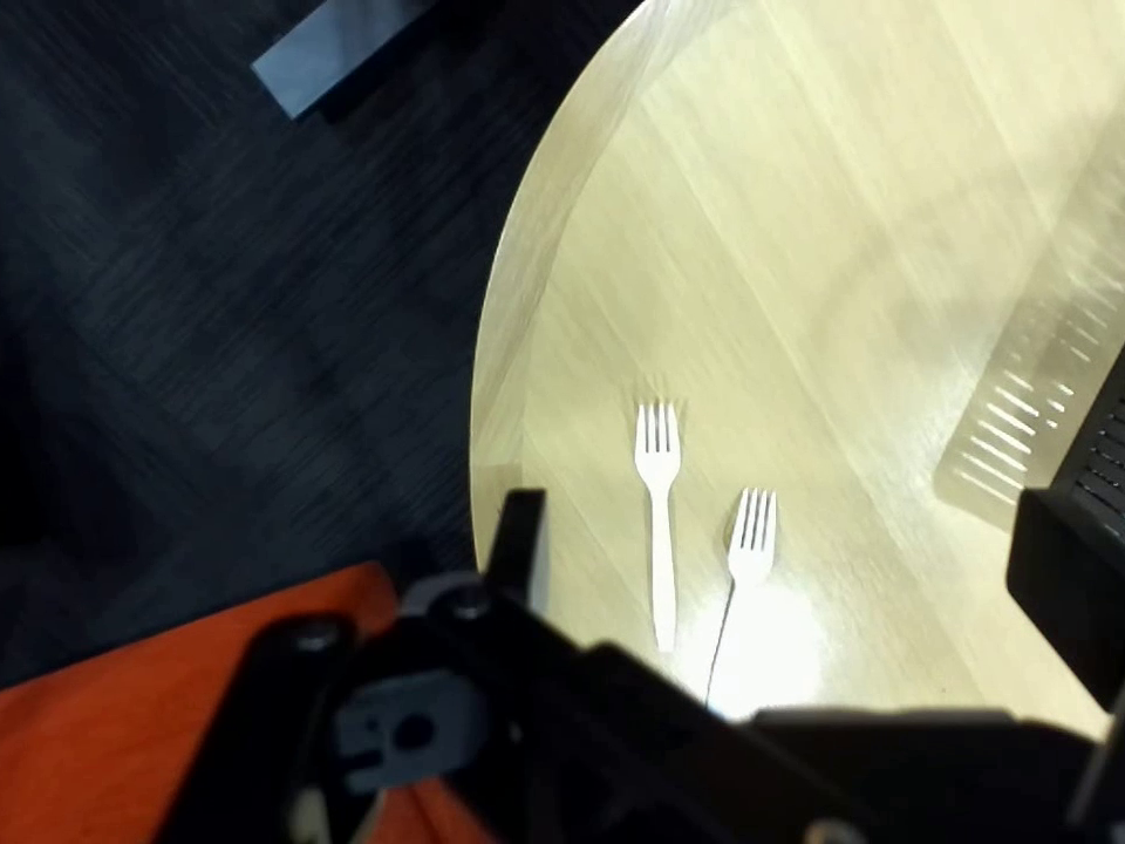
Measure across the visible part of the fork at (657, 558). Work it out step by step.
Actual size ≈ 15.3 cm
Edges: (657, 403), (657, 646)
Size in the image = 646 - 403 = 243 px
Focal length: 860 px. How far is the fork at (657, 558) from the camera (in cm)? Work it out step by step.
Depth = focal length × actual size / size in the image = 860 × 15.3 / 243 = 54.1 cm
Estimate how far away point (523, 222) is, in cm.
46.0
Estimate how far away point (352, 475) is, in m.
1.07
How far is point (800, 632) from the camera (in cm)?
53.0
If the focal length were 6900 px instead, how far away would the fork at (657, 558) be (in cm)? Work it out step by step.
Depth = focal length × actual size / size in the image = 6900 × 15.3 / 243 = 434.4 cm
